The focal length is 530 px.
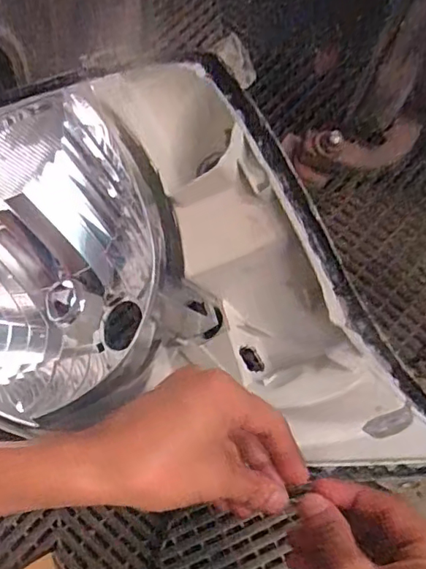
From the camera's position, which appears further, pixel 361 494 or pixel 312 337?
pixel 312 337

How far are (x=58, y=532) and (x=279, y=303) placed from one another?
0.264m

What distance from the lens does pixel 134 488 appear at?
25.7cm

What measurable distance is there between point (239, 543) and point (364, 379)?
177mm

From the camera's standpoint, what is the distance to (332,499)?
1.018 ft

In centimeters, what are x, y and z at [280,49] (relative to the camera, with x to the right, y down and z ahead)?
(6.5, -24.6, 69.9)

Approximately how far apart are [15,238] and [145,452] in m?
0.255

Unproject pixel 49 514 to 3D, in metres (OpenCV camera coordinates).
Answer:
(-0.141, 0.198, 0.416)

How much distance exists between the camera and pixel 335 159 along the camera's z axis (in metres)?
0.512

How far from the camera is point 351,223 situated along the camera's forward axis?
1.986 ft

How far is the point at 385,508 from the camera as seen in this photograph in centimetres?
29.8

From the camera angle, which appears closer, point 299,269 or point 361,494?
point 361,494

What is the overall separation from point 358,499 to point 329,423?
0.244 feet

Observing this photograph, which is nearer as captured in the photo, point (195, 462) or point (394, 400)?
point (195, 462)

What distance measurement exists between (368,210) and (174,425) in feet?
1.336

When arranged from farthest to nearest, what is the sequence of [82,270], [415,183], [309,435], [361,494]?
[415,183], [82,270], [309,435], [361,494]

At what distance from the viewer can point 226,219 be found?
1.246ft

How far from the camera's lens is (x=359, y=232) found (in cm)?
60.3

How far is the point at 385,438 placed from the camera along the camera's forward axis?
1.325 ft

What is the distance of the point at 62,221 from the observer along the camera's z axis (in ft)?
1.420

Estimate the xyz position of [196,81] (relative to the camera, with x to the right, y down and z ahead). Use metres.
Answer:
(-0.016, -0.127, 0.401)

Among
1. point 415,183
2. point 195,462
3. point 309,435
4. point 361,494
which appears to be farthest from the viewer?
point 415,183

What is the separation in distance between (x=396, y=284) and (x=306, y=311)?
0.230 metres
